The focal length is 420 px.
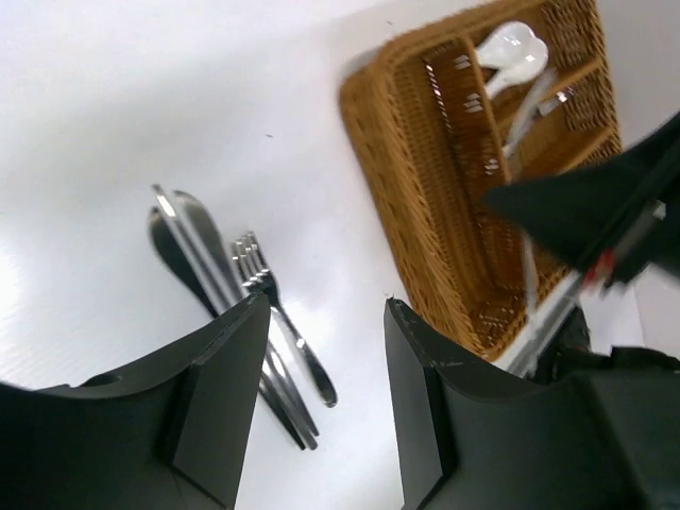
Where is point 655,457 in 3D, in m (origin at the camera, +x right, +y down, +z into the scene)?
(0.023, 0.014, 0.030)

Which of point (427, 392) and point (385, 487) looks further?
point (385, 487)

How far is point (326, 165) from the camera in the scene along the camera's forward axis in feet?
1.117

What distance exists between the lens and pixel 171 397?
0.069 metres

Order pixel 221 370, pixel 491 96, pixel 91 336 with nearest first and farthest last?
pixel 221 370
pixel 91 336
pixel 491 96

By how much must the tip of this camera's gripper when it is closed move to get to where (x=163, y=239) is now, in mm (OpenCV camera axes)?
(-107, -29, 115)

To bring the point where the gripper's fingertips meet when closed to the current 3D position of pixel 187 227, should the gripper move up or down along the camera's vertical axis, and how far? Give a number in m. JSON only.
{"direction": "up", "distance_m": 0.037}

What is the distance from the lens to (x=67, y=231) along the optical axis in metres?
0.234

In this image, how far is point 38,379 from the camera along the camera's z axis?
0.227 metres

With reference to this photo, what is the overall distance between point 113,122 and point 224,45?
0.312 ft

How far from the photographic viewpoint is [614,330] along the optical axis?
0.699 m

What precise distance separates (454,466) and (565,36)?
609 mm

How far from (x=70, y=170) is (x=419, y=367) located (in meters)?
0.237

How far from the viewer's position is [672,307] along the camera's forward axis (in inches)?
28.02

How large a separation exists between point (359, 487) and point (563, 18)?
57.9cm

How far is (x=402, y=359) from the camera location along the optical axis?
10.6cm

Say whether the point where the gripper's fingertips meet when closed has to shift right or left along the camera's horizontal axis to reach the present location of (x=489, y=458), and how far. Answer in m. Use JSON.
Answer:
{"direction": "right", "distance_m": 0.026}

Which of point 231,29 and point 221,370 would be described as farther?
point 231,29

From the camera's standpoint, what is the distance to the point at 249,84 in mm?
297

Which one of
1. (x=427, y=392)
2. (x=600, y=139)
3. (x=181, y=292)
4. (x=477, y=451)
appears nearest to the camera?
(x=477, y=451)

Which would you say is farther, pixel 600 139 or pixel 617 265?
pixel 600 139

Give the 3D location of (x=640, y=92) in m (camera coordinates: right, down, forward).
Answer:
(0.419, -0.231, 0.576)

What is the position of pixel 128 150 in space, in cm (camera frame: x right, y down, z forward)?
(-12.9, -6.6, 25.1)

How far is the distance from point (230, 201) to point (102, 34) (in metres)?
0.121

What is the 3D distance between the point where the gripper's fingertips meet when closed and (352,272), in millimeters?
210

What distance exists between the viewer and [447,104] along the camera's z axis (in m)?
0.397

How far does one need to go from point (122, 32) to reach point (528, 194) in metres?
0.265
